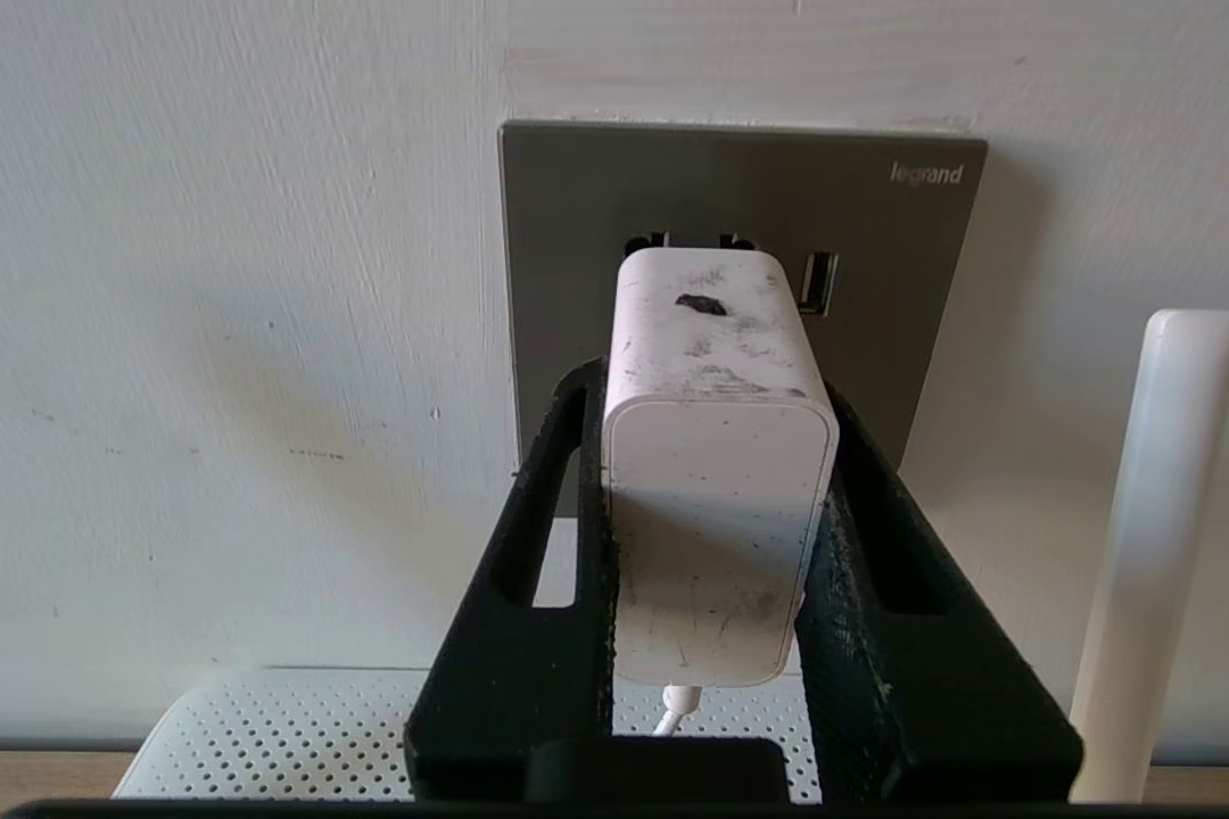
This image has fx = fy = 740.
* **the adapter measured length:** 71mm
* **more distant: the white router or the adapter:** the white router
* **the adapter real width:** 29mm
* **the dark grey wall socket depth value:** 145mm
